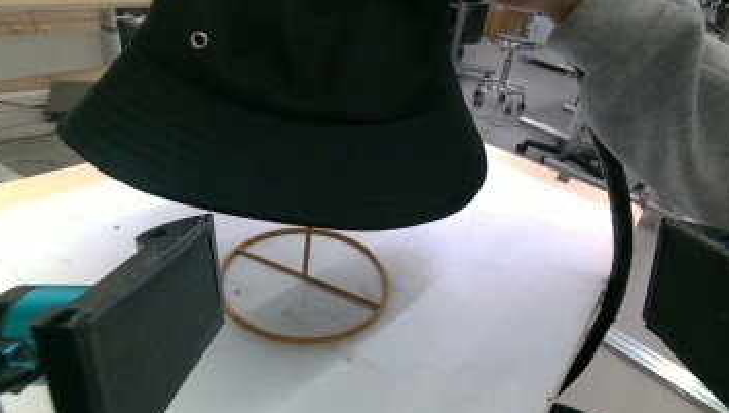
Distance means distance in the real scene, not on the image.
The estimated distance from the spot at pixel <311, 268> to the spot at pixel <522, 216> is thirty-one centimetres.
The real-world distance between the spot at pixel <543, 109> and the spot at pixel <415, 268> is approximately three hundred seventeen centimetres.
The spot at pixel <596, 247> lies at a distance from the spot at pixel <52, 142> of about two hundred twenty-six centimetres.
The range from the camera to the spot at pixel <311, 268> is forty-five centimetres.
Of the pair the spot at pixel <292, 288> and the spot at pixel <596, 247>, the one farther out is the spot at pixel <596, 247>.
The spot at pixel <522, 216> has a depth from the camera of sixty centimetres.
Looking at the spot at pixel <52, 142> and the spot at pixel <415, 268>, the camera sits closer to the spot at pixel <415, 268>.
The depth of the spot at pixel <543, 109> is three hundred twenty-six centimetres.
